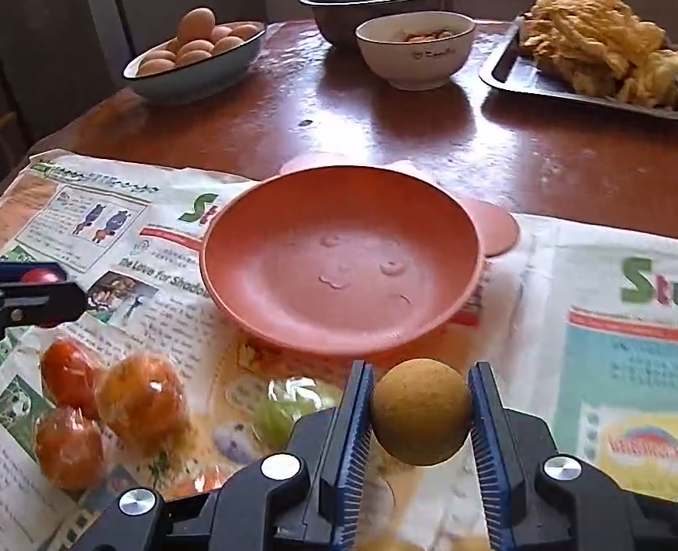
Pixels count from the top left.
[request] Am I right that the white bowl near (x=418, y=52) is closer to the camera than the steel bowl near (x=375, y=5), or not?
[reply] Yes
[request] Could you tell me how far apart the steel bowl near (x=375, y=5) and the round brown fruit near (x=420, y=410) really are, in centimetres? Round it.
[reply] About 47 centimetres
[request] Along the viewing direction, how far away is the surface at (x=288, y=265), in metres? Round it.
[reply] About 0.27 metres
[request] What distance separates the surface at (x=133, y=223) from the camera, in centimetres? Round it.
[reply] About 34 centimetres
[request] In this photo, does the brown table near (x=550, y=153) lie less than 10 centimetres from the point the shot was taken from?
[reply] No
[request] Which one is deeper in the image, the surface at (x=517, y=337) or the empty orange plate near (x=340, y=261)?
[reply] The empty orange plate near (x=340, y=261)
